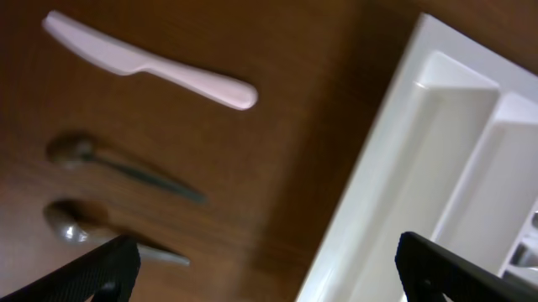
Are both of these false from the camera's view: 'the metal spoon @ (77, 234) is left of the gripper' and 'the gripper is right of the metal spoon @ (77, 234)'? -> no
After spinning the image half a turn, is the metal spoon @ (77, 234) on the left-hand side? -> no
